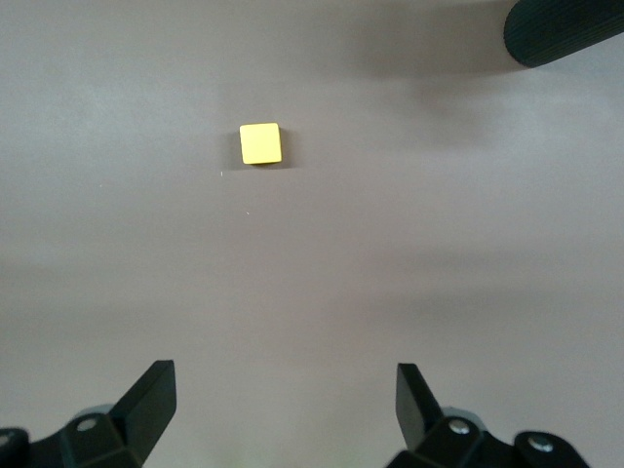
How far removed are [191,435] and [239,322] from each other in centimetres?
21.7

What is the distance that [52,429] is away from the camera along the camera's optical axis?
60.6 centimetres

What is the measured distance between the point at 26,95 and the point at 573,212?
814 mm

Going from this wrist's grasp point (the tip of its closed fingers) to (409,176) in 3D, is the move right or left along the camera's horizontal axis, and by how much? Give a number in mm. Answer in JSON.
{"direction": "right", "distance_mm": 150}

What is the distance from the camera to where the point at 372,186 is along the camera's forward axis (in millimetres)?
558

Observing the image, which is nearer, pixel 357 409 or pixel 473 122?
pixel 473 122

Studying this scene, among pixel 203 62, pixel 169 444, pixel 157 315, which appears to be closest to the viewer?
pixel 203 62

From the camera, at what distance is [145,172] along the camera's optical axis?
0.539 metres

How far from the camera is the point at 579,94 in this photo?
546 mm

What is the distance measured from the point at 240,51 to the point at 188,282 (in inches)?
13.43

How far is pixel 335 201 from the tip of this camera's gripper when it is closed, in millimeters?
413

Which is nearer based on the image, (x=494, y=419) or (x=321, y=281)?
(x=321, y=281)

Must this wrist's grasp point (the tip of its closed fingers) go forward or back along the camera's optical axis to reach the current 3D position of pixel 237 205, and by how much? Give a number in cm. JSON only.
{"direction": "forward", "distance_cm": 39.0}

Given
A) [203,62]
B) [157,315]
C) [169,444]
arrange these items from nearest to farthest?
[203,62]
[157,315]
[169,444]

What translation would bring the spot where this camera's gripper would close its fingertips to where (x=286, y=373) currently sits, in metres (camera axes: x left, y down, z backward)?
(0.035, 0.163, -0.442)

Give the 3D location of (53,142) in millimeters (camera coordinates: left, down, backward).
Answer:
(368, -131, -526)

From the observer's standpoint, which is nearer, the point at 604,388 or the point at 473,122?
the point at 473,122

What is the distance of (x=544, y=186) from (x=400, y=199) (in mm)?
223

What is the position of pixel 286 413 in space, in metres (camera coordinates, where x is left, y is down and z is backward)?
(0.047, 0.294, -0.619)

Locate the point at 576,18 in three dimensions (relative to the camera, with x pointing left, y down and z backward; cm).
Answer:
(-27.5, -22.8, -39.3)

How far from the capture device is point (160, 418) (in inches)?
5.42

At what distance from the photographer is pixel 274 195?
55.4 cm

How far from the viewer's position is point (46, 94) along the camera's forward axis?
51.4 cm

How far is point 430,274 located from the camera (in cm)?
58.6

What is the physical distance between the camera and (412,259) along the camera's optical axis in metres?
0.581

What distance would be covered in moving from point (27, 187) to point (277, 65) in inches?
15.62

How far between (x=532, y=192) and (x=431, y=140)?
178mm
